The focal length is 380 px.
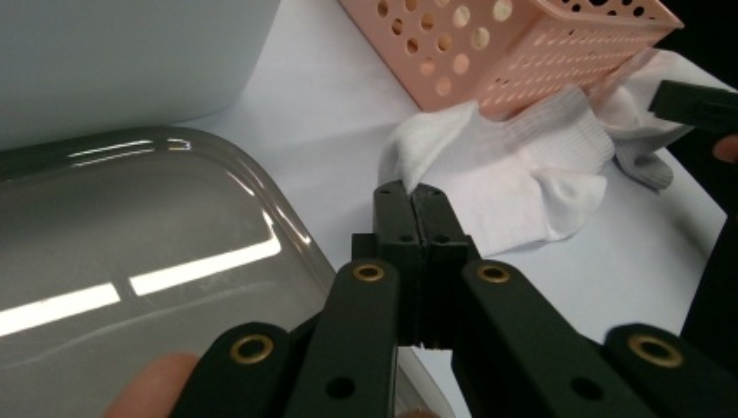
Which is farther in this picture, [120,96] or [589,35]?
[589,35]

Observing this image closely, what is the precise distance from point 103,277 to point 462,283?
94 millimetres

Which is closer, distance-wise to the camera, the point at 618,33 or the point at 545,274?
the point at 545,274

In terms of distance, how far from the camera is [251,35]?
125 mm

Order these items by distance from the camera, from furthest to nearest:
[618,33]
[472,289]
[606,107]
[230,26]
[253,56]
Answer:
[606,107], [618,33], [253,56], [230,26], [472,289]

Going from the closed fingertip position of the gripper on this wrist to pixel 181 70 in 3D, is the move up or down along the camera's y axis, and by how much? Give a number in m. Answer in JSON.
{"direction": "up", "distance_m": 0.049}

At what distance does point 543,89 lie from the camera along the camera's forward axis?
262mm

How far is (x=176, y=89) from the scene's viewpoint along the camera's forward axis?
121 mm

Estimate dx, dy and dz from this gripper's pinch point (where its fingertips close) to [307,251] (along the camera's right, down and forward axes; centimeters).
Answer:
(-3.2, 0.9, 2.2)

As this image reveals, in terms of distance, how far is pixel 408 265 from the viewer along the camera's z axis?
0.270 ft

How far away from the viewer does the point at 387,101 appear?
8.26 inches

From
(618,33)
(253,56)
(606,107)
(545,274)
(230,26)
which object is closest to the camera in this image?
(230,26)

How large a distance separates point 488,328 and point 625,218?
272 millimetres

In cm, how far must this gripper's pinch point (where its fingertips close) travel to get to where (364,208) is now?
5.0

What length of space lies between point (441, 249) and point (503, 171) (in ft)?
0.496

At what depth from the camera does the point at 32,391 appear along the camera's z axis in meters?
0.084

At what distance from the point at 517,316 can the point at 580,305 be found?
0.533ft

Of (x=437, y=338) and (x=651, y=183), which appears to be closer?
(x=437, y=338)

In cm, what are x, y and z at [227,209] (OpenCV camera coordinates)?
(-4.8, 0.1, 12.8)

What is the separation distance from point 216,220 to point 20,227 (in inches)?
1.91

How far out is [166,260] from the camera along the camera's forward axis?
4.36 inches

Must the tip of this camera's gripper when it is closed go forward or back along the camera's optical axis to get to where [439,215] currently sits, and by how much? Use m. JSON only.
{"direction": "back", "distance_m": 0.019}

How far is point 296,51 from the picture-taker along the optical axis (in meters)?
0.195

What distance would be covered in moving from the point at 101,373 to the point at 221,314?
3.1 centimetres

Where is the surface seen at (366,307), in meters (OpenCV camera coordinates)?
(0.000, 0.017, 0.065)

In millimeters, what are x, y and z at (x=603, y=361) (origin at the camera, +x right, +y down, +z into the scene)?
(33, 21, 52)

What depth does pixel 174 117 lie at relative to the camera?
0.133 m
